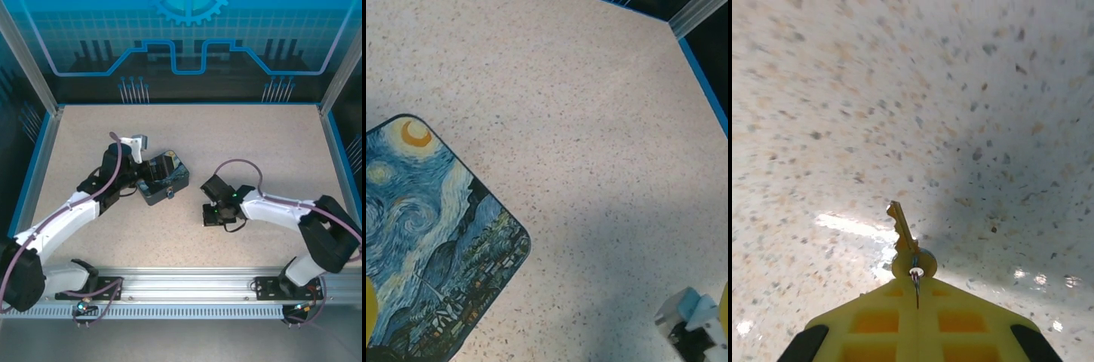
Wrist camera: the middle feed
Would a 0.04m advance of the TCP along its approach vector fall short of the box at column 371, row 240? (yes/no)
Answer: Yes.
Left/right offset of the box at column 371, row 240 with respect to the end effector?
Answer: 0.10m left.
